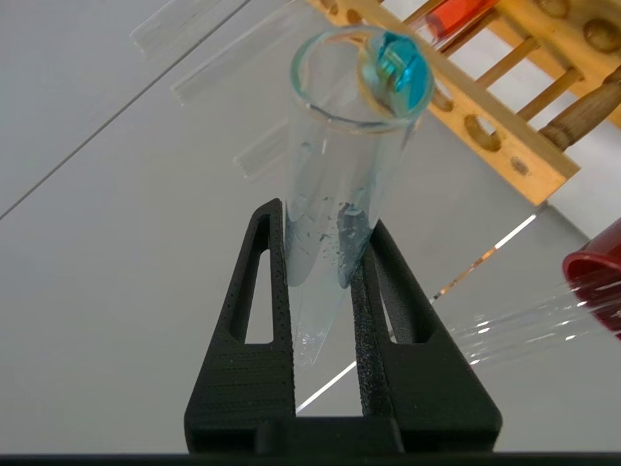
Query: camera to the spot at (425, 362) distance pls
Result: 7.8 cm.
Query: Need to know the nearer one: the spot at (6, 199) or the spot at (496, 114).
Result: The spot at (496, 114).
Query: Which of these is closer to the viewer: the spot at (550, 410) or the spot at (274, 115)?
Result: The spot at (550, 410).
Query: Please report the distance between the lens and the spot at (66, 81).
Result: 53.1 cm.
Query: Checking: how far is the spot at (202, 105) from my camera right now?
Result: 49.7 cm.
